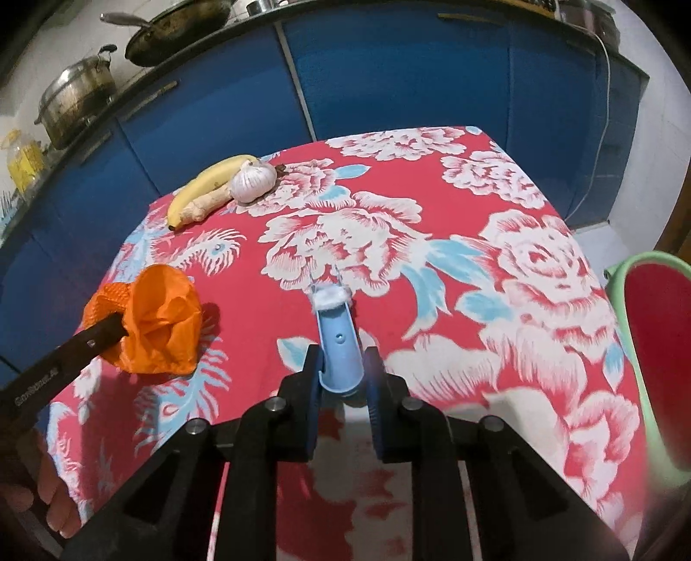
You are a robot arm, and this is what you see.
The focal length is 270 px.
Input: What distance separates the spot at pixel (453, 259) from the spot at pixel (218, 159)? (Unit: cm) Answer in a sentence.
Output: The direct distance between the spot at pixel (453, 259) and the spot at pixel (218, 159) works out to 51.0 centimeters.
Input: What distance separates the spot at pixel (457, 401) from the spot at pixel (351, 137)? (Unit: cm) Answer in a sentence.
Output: The direct distance between the spot at pixel (457, 401) and the spot at pixel (351, 137) works out to 33.6 centimeters.
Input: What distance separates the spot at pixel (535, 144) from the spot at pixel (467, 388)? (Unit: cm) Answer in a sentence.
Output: The direct distance between the spot at pixel (535, 144) and the spot at pixel (467, 388) works out to 72.7 centimeters.
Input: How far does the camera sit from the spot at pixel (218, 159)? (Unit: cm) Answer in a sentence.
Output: In this image, the depth of the spot at pixel (218, 159) is roughly 46.1 centimeters.
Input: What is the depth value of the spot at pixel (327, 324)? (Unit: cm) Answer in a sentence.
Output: From the viewpoint of this photo, the spot at pixel (327, 324) is 13.2 centimeters away.
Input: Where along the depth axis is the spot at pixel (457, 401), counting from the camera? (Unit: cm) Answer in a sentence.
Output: The range from the camera to the spot at pixel (457, 401) is 10.9 centimeters.
